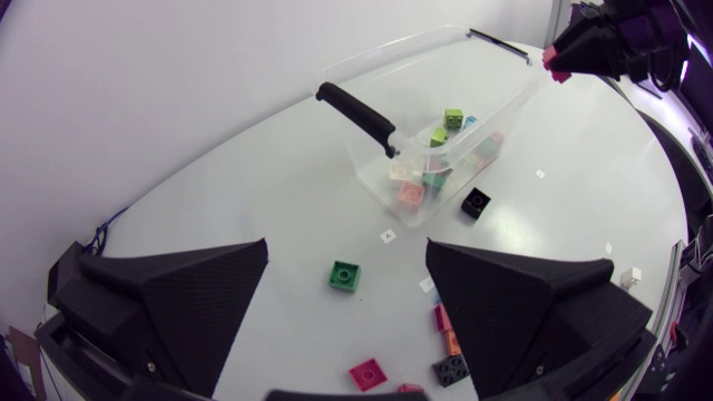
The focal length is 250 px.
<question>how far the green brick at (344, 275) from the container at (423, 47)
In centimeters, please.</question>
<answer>34.1 cm</answer>
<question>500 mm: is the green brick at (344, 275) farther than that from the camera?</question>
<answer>No</answer>
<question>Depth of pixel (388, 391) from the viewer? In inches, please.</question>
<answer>8.2 in</answer>
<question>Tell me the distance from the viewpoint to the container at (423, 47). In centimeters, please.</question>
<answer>32.9 cm</answer>
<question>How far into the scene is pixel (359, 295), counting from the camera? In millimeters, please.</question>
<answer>288 mm</answer>
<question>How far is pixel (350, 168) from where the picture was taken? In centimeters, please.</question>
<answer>41.2 cm</answer>
